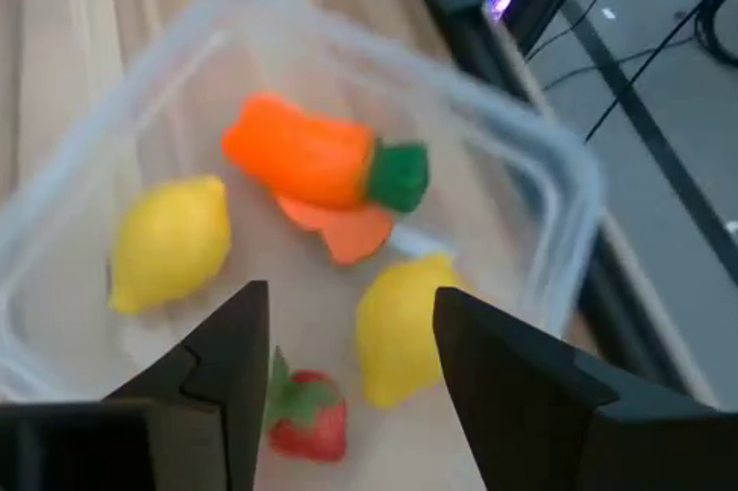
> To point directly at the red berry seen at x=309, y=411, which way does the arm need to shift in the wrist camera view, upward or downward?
down
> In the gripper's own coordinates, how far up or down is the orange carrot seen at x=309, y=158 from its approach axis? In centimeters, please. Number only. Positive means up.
+0.8
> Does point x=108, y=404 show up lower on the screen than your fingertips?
yes
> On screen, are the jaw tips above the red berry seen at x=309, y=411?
yes
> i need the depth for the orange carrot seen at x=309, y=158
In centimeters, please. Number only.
20.7
